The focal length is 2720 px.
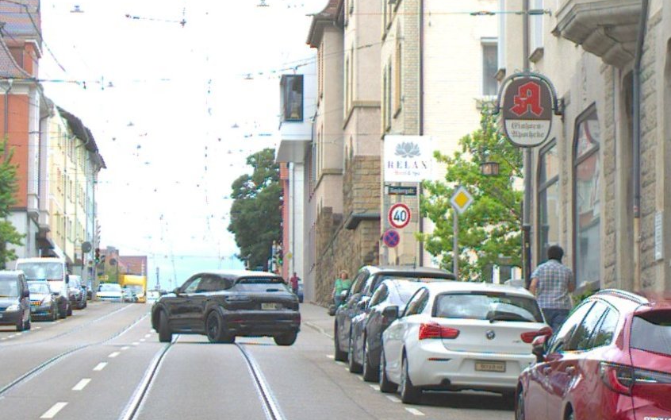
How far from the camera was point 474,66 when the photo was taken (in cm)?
7941

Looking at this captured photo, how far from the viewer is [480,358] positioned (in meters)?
30.4

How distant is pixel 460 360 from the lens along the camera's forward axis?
99.9 feet

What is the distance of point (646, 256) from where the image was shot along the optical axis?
125 ft

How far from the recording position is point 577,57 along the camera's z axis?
149 feet

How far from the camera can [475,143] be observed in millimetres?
79272

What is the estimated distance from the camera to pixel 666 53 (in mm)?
36283

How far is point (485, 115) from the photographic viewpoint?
3124 inches

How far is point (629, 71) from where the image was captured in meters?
39.8
